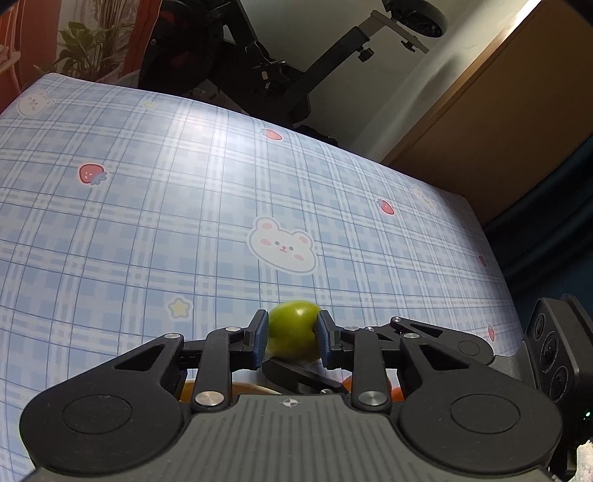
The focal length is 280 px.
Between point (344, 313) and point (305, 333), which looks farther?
point (344, 313)

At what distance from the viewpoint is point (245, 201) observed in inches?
10.15

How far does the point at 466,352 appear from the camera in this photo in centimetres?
15.8

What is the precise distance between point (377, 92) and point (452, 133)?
2.213 feet

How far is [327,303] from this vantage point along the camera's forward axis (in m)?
0.241

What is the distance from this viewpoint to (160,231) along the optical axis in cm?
20.2

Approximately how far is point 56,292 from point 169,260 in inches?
3.65

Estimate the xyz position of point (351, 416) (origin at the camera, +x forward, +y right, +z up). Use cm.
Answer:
(5.2, 1.3, -3.6)

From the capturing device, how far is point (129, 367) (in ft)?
0.244

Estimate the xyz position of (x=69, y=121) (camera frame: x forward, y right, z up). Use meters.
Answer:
(0.203, -0.241, 0.141)

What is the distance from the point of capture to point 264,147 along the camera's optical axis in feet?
1.030

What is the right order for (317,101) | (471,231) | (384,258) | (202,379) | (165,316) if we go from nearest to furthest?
1. (202,379)
2. (165,316)
3. (384,258)
4. (471,231)
5. (317,101)

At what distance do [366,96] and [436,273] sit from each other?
993mm

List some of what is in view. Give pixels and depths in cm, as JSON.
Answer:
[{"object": "small round green fruit", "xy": [293, 334], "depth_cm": 14.8}, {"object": "exercise bike", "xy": [259, 74], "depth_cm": 63.3}, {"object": "plaid tablecloth", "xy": [148, 223], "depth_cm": 20.0}]

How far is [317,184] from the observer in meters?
0.323

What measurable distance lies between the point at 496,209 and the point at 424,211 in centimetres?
35.7

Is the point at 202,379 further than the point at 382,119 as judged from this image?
No

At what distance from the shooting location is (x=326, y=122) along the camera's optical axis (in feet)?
3.877
